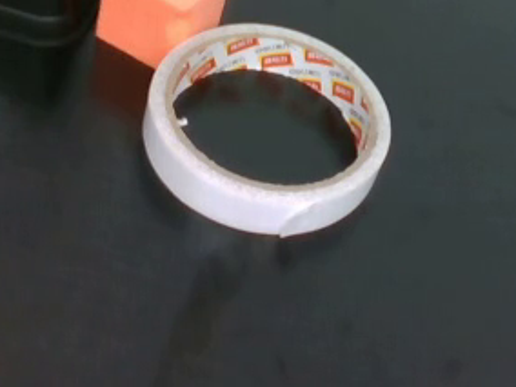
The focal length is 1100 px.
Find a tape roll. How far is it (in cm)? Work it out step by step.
Pixel: (248, 204)
Edge pixels: (148, 100), (384, 159)
Apparent span = sqrt((384 - 148)^2 + (159 - 100)^2) = 243 px
Physical span ≈ 9.2 cm
Distance from the camera = focal length * physical span / apparent span = 1100 * 9.2 / 243 = 41.6 cm
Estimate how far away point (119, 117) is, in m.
0.428
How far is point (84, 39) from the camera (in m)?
0.452
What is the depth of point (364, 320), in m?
0.395
